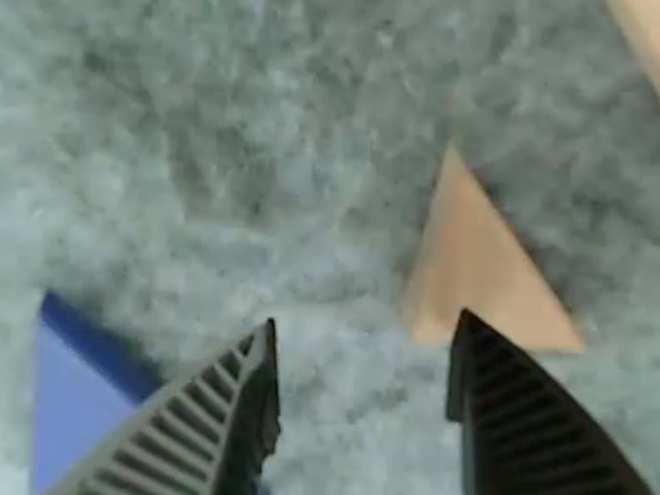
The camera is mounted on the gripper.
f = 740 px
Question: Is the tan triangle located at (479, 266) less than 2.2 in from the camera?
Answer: no

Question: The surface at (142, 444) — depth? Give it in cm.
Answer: 9.8

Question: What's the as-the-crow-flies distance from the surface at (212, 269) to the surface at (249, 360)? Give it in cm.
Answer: 2.6

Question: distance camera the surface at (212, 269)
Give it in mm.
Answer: 133

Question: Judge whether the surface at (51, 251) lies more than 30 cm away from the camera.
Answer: no

